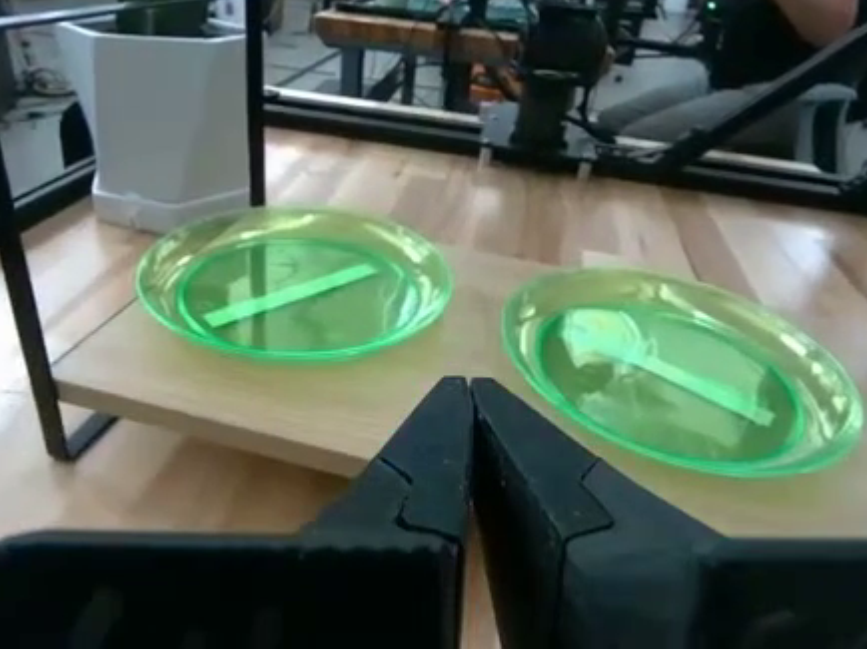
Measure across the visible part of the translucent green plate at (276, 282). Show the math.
Actual size ≈ 16.2 cm
Edge pixels: (136, 284), (452, 284)
Apparent size = 452 - 136 = 316 px
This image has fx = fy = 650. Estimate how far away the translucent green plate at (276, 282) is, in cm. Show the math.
Distance from the camera = focal length · actual size / apparent size = 650 · 16.2 / 316 = 33.3 cm
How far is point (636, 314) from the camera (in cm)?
36.1
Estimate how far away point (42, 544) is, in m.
0.034
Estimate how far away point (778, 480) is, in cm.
26.3
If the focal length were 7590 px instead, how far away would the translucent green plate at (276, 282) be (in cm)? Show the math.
Distance from the camera = focal length · actual size / apparent size = 7590 · 16.2 / 316 = 389.1 cm
